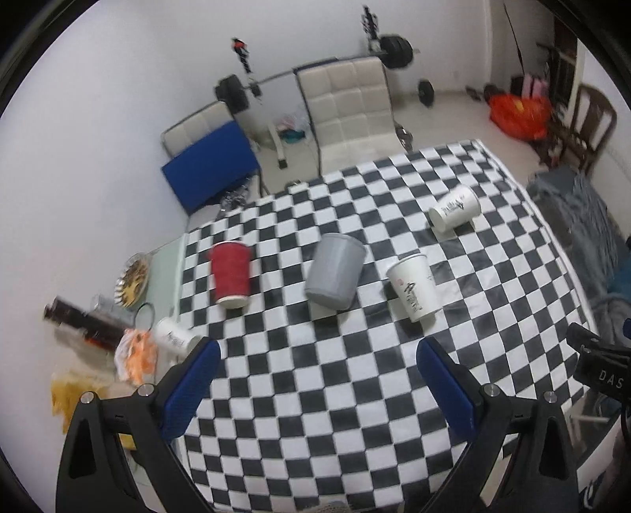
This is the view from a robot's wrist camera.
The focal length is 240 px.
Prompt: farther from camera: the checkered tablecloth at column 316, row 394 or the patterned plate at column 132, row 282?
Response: The patterned plate.

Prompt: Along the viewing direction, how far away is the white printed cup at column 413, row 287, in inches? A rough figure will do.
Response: 13 inches.

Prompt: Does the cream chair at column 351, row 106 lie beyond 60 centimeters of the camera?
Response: Yes.

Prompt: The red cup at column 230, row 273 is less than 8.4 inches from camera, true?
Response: No.

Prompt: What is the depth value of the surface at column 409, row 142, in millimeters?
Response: 1505 millimeters.

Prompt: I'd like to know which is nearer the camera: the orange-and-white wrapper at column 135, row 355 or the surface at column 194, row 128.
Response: The orange-and-white wrapper at column 135, row 355.

